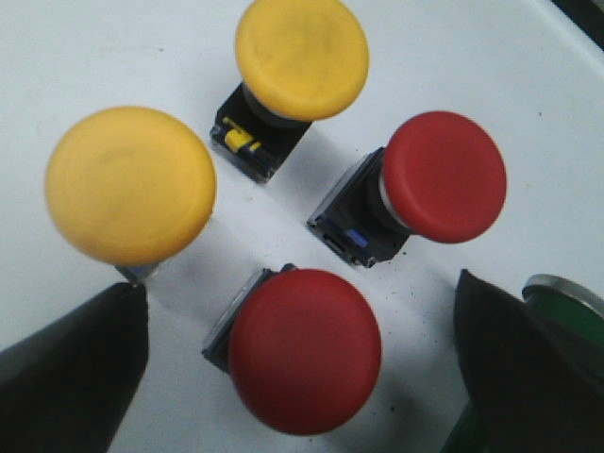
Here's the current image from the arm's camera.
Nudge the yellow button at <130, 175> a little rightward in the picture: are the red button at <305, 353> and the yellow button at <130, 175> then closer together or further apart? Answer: Closer together.
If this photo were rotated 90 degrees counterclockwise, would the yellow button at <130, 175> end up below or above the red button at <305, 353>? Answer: Below.
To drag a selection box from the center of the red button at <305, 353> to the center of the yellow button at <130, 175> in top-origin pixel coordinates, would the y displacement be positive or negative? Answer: Negative.
